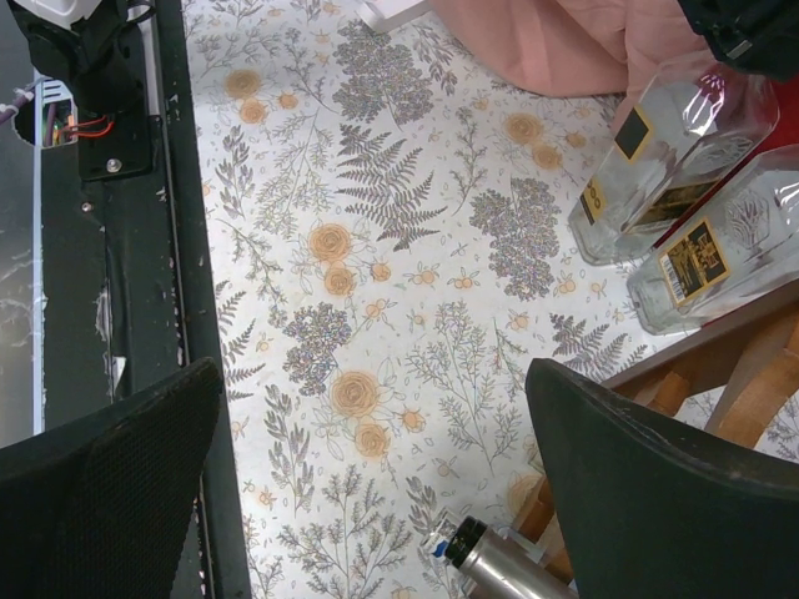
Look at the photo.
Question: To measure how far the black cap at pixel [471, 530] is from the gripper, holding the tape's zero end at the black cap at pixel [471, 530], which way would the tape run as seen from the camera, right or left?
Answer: left

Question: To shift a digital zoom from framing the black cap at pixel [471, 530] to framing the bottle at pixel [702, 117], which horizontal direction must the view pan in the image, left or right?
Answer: right

